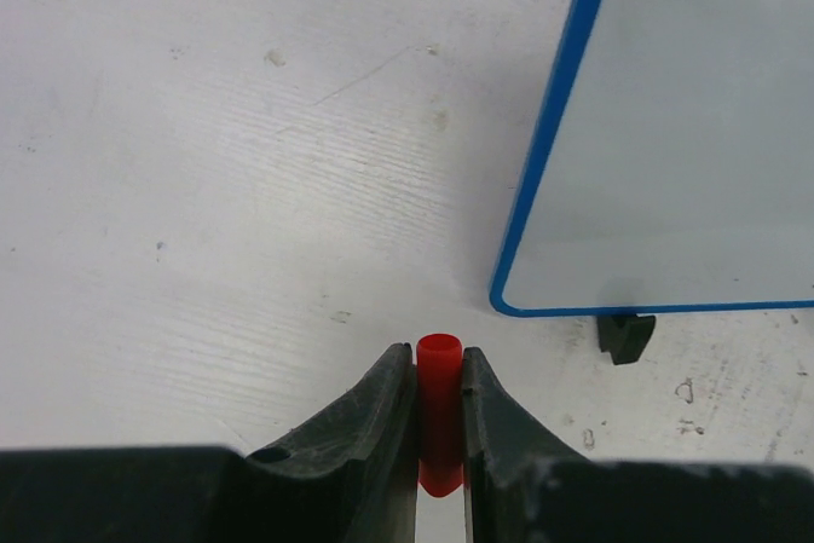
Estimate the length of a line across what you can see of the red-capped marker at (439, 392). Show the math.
Real size ≈ 4.1 cm
Opposite edges: (439, 334), (439, 496)
Size in the image = 496 - 334 = 162 px
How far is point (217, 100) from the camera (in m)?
0.23
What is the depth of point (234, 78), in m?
0.23
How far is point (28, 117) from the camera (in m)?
0.22
